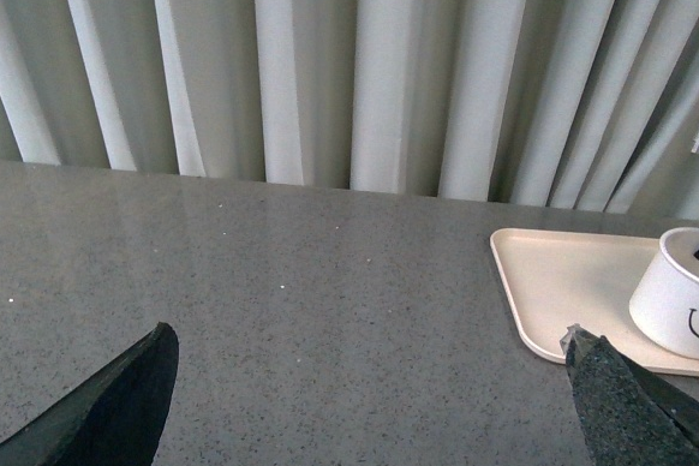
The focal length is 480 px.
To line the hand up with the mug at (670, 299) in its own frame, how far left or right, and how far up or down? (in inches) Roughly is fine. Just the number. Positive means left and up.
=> (-11, -7)
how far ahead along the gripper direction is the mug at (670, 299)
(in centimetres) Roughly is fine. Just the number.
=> 25
